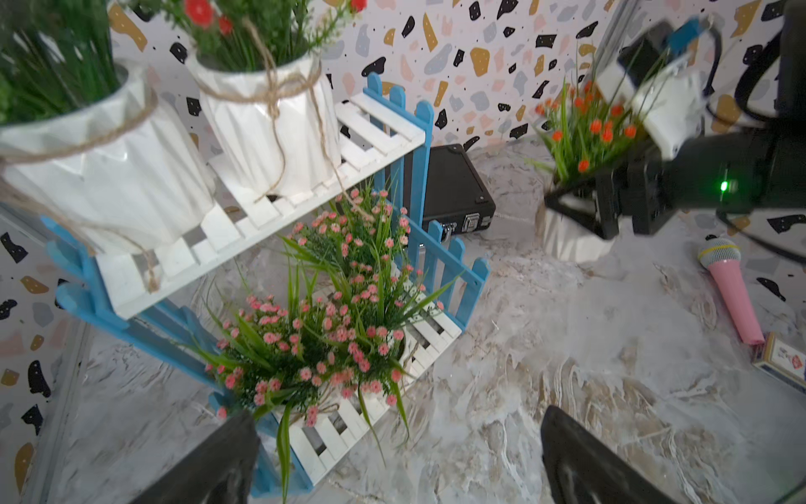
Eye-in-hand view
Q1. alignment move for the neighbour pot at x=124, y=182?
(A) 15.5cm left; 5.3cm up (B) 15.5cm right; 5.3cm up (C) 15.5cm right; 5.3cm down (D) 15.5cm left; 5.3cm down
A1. A

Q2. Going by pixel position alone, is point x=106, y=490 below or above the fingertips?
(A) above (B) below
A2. B

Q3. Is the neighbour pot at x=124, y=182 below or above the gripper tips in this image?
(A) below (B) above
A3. B

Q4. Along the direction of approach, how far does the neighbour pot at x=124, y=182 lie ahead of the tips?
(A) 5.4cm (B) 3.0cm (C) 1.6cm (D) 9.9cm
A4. D

